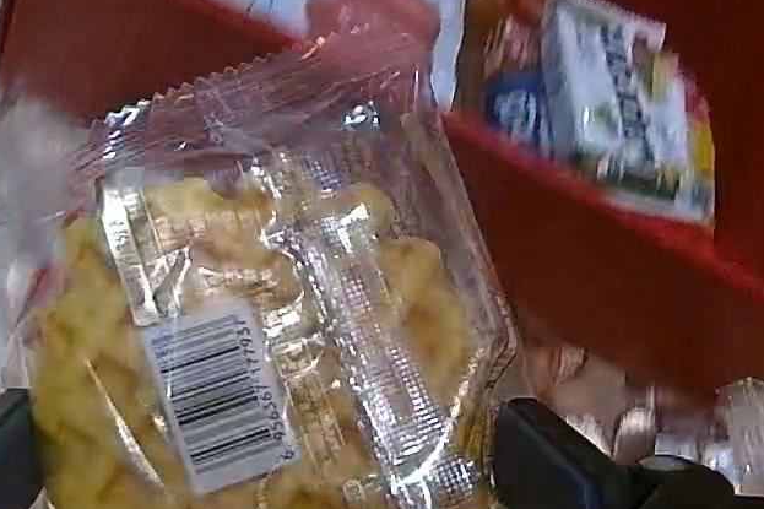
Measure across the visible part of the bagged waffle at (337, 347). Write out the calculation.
Actual size ≈ 7.6 cm
Edges: (39, 437), (501, 299)
Apparent size = sqrt((501 - 39)^2 + (437 - 299)^2) = 482 px
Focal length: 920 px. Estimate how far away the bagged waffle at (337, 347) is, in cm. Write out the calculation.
Distance from the camera = focal length * actual size / apparent size = 920 * 7.6 / 482 = 14.5 cm
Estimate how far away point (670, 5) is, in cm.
38.1
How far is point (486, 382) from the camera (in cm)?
13.8
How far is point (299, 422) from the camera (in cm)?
13.1
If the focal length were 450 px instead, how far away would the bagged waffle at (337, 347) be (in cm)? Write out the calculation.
Distance from the camera = focal length * actual size / apparent size = 450 * 7.6 / 482 = 7.1 cm
